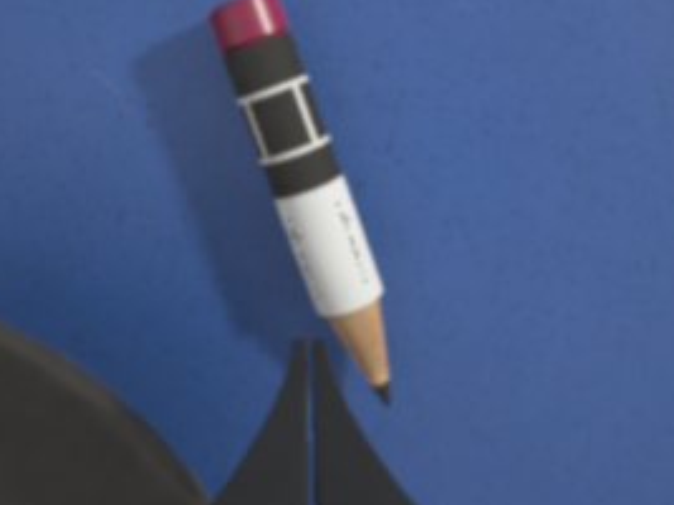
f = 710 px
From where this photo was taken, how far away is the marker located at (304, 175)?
14.9 centimetres

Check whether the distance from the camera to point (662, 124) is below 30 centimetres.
yep

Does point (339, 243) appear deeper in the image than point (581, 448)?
nope

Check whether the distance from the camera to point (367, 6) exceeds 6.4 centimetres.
yep

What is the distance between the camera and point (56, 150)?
16.5 centimetres

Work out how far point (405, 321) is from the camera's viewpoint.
17.6 centimetres

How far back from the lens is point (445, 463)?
18.8 centimetres

